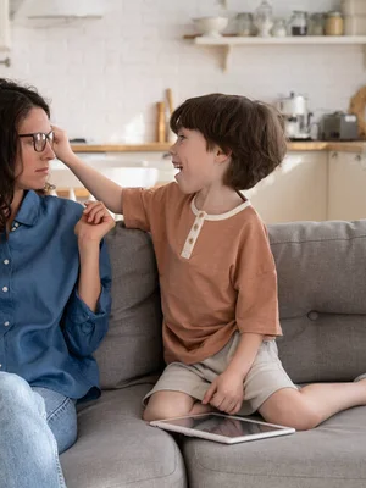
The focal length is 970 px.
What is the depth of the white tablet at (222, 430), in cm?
189.2
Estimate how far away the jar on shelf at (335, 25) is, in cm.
671.1
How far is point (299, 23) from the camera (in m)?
6.711
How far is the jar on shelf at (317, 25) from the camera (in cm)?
676.6
